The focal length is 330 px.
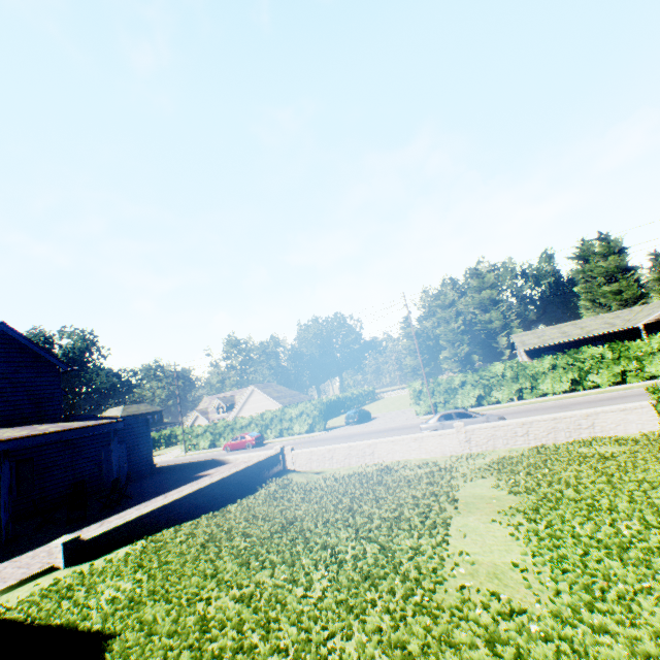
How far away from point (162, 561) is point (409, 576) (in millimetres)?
5746

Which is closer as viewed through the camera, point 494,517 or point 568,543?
point 568,543

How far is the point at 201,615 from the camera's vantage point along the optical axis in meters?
4.97

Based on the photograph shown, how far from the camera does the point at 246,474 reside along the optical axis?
48.8 feet

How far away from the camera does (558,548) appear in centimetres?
507

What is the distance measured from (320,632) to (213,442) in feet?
141

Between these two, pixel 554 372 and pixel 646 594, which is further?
pixel 554 372

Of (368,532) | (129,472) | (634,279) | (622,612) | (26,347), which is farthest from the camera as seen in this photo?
(634,279)

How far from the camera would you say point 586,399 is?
23.8m

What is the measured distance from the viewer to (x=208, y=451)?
40.7 m

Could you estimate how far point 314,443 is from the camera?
29.4 m

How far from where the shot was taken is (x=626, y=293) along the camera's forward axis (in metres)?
68.4

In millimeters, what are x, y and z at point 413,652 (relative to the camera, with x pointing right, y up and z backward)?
(887, -3445, -3527)

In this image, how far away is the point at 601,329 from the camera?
1512 inches

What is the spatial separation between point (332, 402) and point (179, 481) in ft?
142

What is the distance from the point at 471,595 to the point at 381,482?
866 cm

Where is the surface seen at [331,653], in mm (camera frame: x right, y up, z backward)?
(18, -3720, -3797)

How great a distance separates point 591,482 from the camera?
26.5ft

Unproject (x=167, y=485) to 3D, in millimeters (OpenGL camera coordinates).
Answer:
(-7810, -7463, -15867)

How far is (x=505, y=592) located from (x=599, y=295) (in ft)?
302

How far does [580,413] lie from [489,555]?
1229 cm

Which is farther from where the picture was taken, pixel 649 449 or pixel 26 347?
pixel 26 347

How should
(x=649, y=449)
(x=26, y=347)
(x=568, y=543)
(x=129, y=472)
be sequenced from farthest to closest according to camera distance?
(x=26, y=347) → (x=129, y=472) → (x=649, y=449) → (x=568, y=543)
